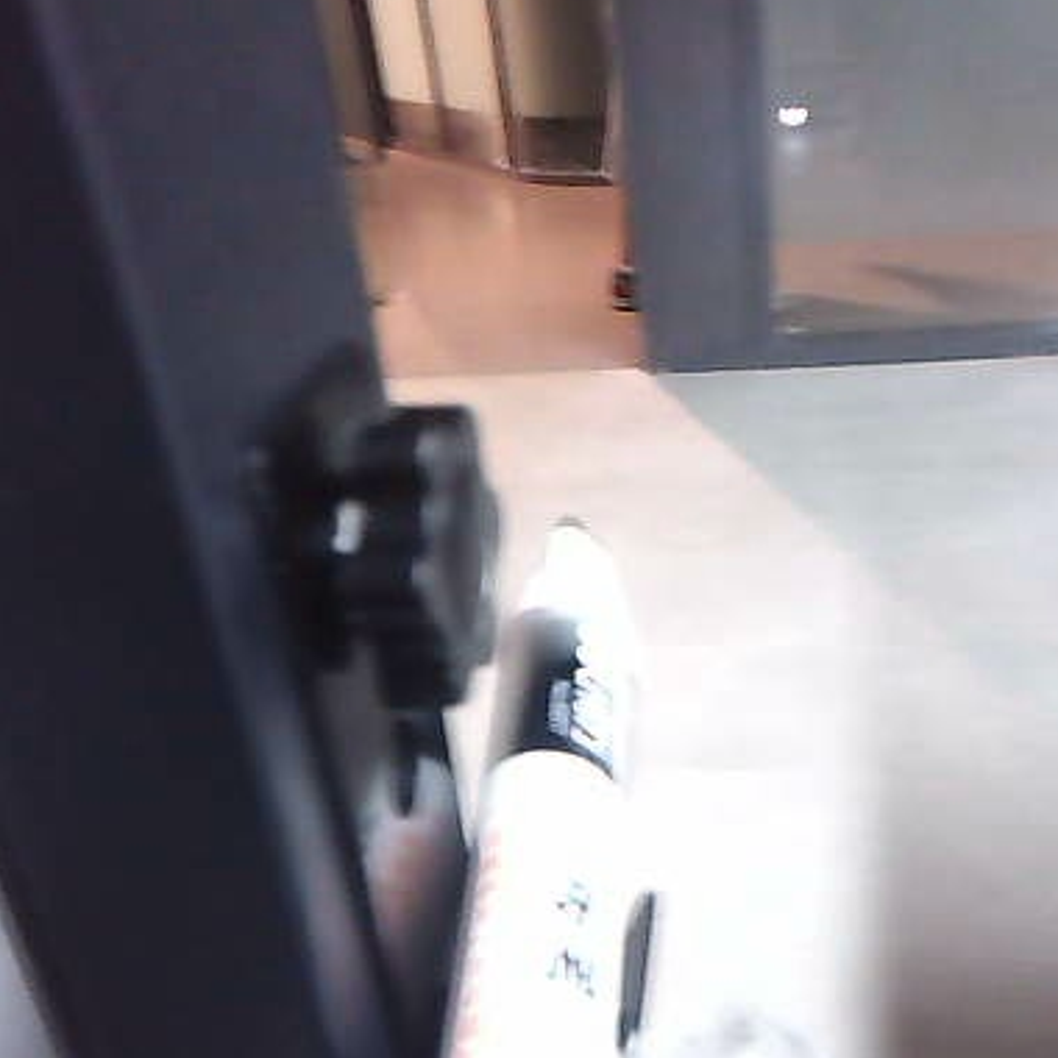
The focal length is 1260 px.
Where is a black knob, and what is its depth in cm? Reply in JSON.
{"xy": [419, 519], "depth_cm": 9.2}
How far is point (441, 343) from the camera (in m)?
3.052
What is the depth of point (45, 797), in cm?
9.4
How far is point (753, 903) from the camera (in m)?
1.387
